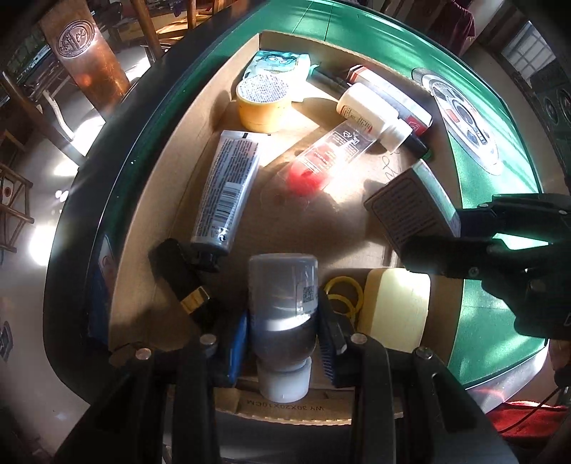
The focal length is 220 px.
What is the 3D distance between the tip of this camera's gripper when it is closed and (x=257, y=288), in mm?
38

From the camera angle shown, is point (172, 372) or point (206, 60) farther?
point (206, 60)

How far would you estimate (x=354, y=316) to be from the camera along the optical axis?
0.128 meters

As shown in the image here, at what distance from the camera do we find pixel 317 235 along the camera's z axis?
0.467 feet

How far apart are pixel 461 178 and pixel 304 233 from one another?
0.698 feet

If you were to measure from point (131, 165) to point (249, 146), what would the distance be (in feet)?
0.331

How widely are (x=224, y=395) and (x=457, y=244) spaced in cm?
13.5

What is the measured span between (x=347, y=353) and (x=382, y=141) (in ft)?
0.516

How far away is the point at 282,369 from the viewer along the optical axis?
0.094 m

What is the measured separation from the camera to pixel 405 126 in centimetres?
14.0

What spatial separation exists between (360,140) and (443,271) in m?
0.112

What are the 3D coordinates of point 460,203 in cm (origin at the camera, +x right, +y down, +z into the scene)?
(14.0, -2.9, 13.0)

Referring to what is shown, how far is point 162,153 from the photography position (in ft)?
0.349

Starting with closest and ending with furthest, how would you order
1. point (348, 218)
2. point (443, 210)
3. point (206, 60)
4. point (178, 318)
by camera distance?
point (443, 210) < point (178, 318) < point (348, 218) < point (206, 60)

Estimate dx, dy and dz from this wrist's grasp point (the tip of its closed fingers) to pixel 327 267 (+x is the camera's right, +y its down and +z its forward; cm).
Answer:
(2.8, -1.7, 0.8)

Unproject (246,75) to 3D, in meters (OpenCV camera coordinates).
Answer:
(-0.032, -0.142, 0.148)

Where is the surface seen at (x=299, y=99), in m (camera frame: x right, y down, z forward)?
(0.013, -0.121, 0.161)

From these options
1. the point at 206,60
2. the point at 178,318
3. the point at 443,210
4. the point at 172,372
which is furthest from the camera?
the point at 206,60

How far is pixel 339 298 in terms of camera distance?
0.128 metres

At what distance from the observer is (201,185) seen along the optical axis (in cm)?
14.3

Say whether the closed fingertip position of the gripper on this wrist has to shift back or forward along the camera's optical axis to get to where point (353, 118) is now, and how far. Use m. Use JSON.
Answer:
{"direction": "forward", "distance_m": 0.020}

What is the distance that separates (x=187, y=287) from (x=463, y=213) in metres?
0.166

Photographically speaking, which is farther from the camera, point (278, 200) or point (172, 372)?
point (278, 200)

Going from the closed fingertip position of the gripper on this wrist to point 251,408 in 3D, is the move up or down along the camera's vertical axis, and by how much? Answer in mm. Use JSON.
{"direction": "down", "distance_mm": 49}

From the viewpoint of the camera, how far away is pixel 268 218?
0.462 feet

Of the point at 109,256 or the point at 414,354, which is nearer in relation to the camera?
the point at 414,354

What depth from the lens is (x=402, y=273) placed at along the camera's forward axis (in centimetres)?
12.1
